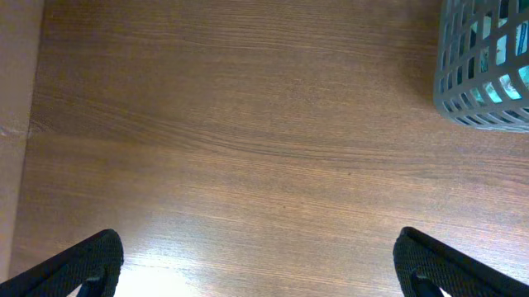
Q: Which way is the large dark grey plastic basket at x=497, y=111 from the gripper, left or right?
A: Right.
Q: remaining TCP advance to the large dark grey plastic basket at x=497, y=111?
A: 16.9 centimetres.
